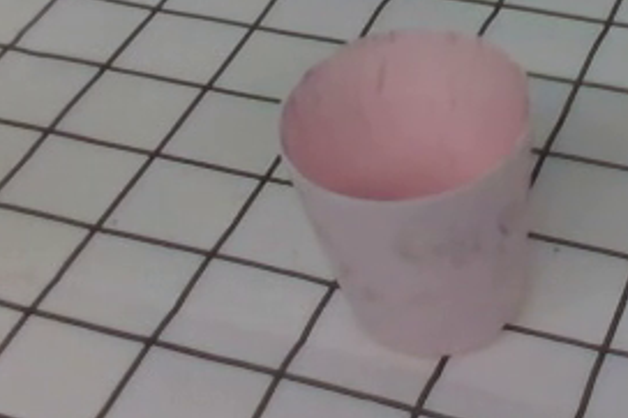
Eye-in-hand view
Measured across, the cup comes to 7 cm.
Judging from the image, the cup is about 11 cm long.
